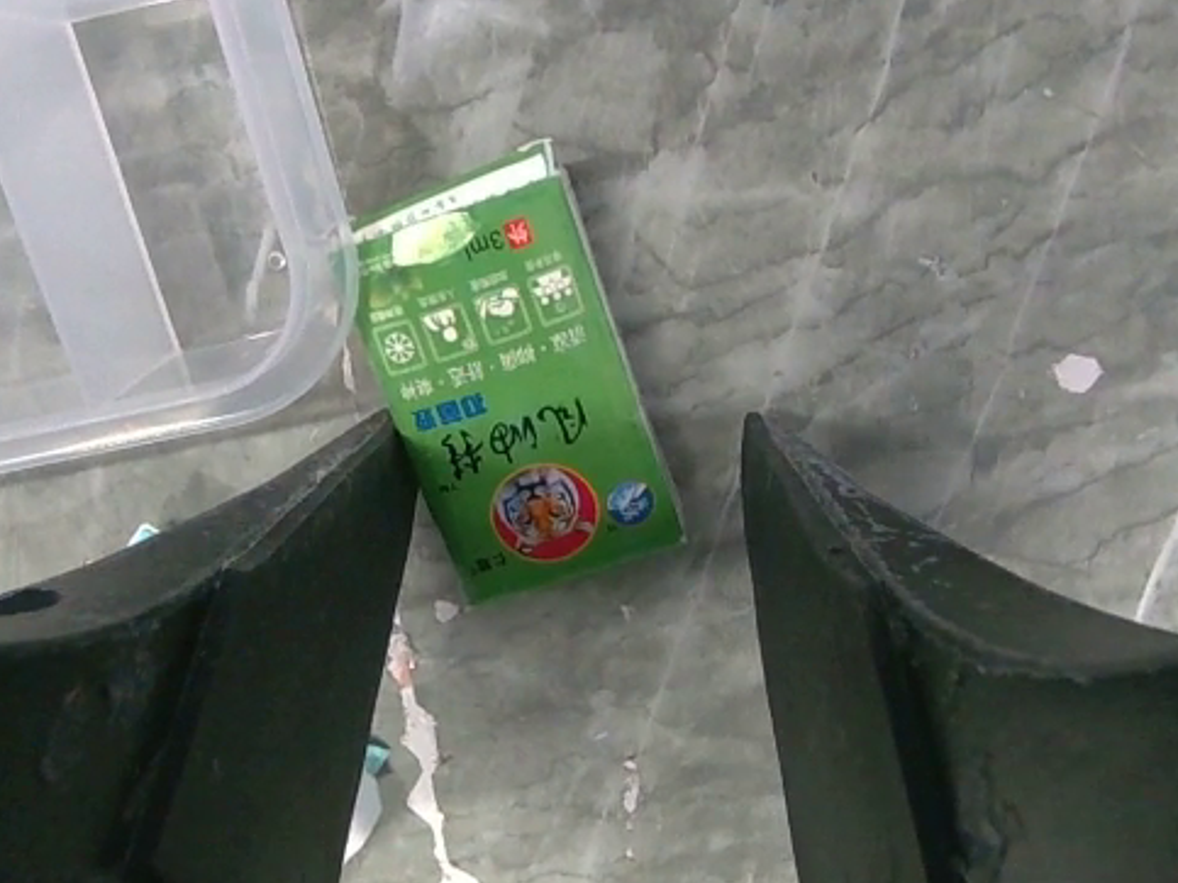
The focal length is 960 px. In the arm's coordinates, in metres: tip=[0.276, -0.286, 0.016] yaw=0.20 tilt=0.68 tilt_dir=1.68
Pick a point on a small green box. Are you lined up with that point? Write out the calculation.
Small green box: pixel (508, 376)
Going straight down, the gripper lands at: (622, 443)
Error right in the image ≈ -0.017 m
Error up in the image ≈ 0.015 m
Image right, in the arm's axes = (cos(yaw), sin(yaw)) = (cos(0.20), sin(0.20)) = (0.980, 0.199)
Image up, in the arm's axes = (-sin(yaw), cos(yaw)) = (-0.199, 0.980)
Move = error right × image right + error up × image up = -0.017 × (0.980, 0.199) + 0.015 × (-0.199, 0.980) = (-0.020, 0.011) m
New position = tip + move = (0.276, -0.286) + (-0.020, 0.011) = (0.256, -0.275) m
Distance to move = √((-0.020)² + 0.011²) = 0.023 m
Lined up (within 0.02 m)? 0.023 ≥ 0.02, so no
